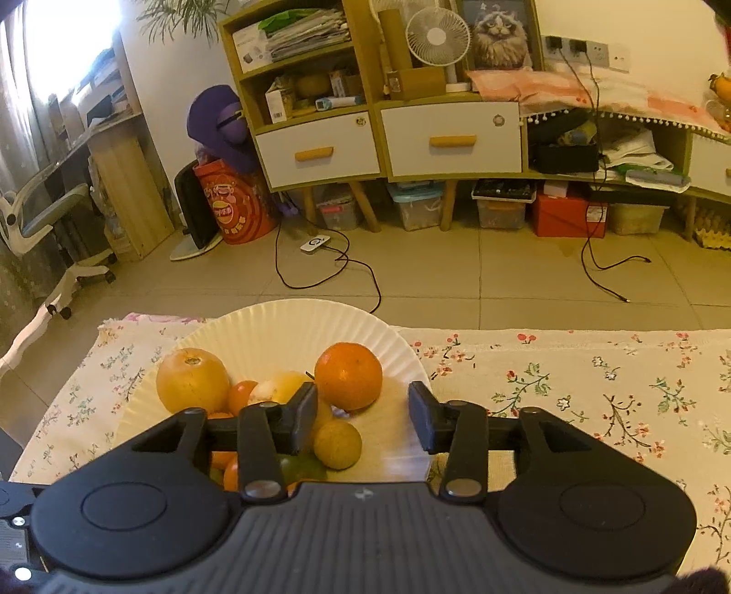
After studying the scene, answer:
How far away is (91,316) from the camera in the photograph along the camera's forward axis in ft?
3.82

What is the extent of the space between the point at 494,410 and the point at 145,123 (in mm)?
1853

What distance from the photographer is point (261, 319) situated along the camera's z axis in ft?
0.83

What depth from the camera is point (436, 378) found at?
8.66 inches

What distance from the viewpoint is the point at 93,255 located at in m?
1.50

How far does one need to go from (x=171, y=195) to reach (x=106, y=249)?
51.1cm

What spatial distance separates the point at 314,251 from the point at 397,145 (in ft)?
1.38

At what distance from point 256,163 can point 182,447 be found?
120.9 centimetres

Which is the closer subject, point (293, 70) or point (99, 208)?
point (293, 70)

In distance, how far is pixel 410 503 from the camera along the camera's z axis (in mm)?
53

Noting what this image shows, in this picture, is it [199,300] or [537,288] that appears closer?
[537,288]

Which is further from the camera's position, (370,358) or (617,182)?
(617,182)

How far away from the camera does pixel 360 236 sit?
1.08 m

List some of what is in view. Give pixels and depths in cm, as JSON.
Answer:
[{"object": "orange mandarin", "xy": [348, 375], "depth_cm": 17.6}, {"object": "floral tablecloth", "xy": [570, 392], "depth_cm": 18.6}, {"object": "plate", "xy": [283, 320], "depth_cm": 25.0}]

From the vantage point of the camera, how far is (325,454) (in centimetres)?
16.0

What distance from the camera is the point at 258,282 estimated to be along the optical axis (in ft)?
3.32

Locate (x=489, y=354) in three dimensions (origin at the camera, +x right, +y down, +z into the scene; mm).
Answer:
(89, 31, 225)

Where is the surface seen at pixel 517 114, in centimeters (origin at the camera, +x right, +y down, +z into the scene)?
(39.0, -49.1, 68.4)
